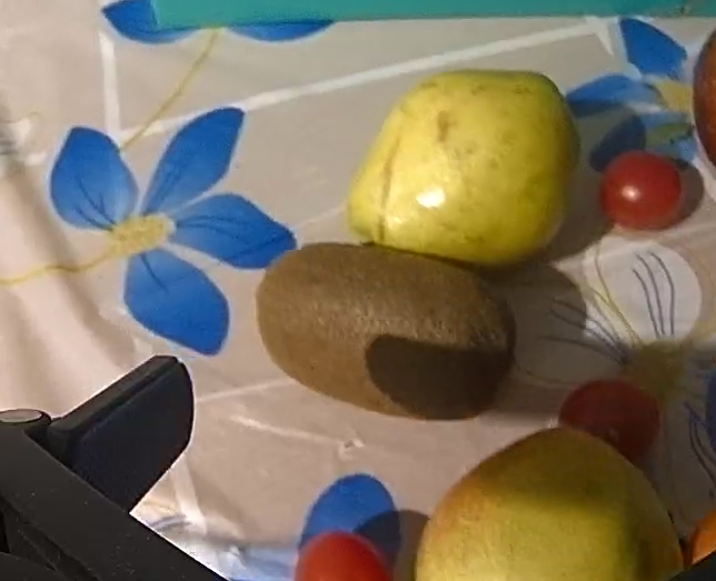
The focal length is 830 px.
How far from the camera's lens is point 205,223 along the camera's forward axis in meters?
0.279

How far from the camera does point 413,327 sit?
20.8 centimetres

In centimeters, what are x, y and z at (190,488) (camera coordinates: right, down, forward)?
(-4.8, 5.7, 23.1)

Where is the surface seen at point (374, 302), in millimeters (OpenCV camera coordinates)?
(4, 3, 211)

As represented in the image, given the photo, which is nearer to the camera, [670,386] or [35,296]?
[670,386]

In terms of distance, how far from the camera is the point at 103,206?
0.287 metres

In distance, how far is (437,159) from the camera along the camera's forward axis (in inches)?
8.76

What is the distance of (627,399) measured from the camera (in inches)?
8.49

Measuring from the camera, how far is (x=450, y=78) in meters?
0.232

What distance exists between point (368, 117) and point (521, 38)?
75 millimetres

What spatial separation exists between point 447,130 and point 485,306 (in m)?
0.050

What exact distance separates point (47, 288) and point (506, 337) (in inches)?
6.07

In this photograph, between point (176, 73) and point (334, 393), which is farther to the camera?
point (176, 73)

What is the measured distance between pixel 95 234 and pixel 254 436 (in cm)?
9.5

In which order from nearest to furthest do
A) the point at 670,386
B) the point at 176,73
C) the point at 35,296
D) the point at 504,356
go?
the point at 504,356 < the point at 670,386 < the point at 35,296 < the point at 176,73

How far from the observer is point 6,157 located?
29.9 centimetres

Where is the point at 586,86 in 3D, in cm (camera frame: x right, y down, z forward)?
(8.7, -7.7, 30.2)

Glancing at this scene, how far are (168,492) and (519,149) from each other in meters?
0.139

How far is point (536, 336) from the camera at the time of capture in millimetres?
248

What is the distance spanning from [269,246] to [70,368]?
77mm

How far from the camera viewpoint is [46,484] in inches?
3.35

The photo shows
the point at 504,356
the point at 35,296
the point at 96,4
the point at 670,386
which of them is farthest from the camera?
the point at 96,4

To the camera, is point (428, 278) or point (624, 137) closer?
point (428, 278)
